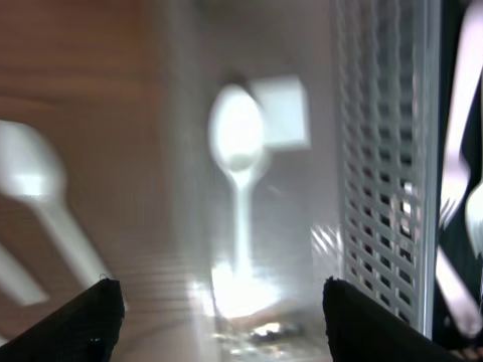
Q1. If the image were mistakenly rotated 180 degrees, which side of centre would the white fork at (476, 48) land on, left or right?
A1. left

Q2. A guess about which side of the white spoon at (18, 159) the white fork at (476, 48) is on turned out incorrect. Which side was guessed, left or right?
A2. left

